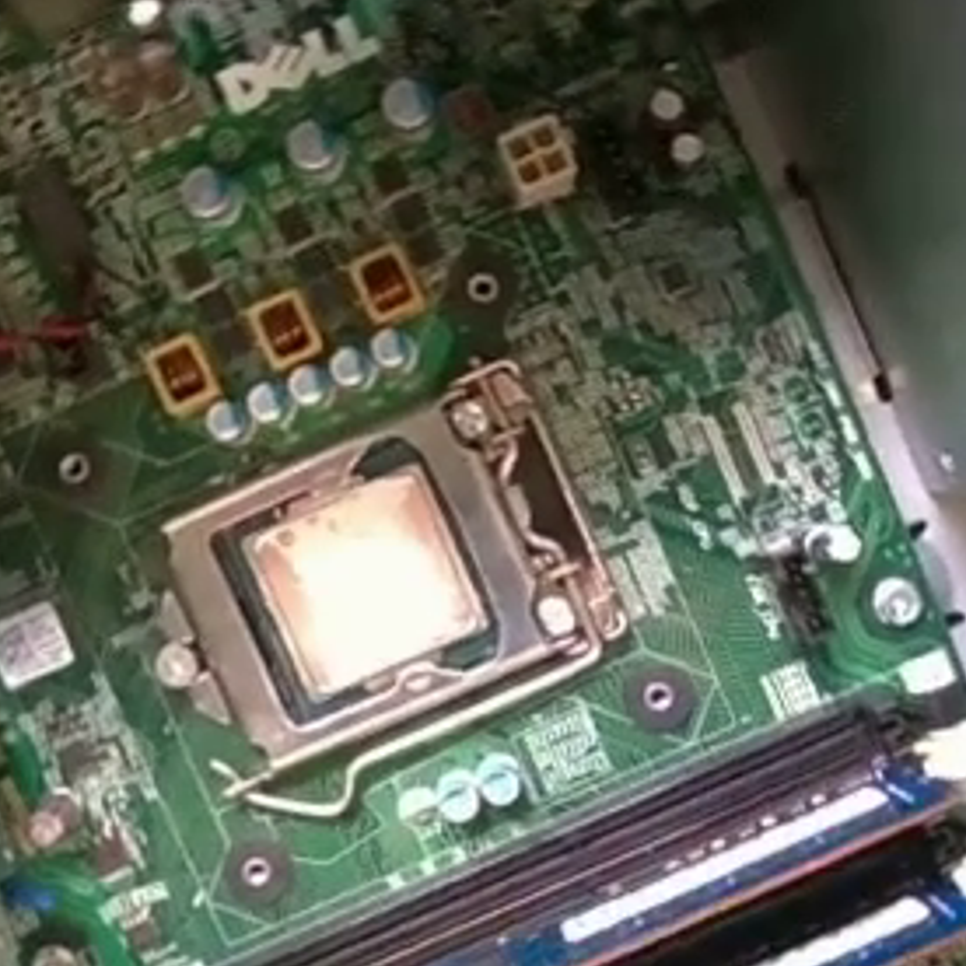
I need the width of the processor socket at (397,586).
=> Approximately 0.069 m.
